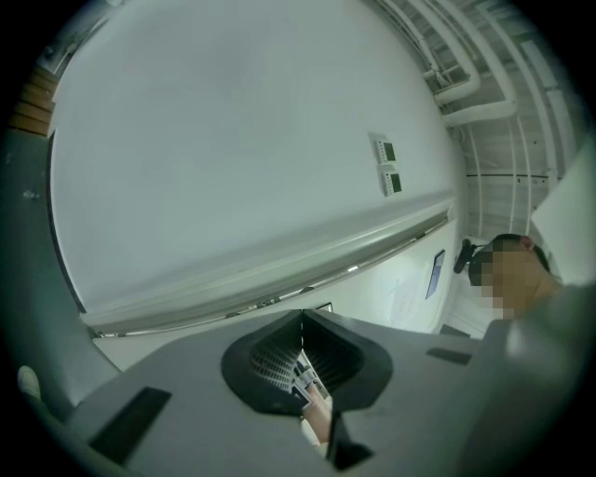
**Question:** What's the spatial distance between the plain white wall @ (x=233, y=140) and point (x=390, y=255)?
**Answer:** 0.584 meters

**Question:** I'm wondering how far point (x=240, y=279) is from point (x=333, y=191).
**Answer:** 0.342 meters

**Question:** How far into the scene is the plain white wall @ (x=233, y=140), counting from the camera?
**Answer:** 0.284 meters

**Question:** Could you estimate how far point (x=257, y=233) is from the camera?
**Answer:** 0.339 meters

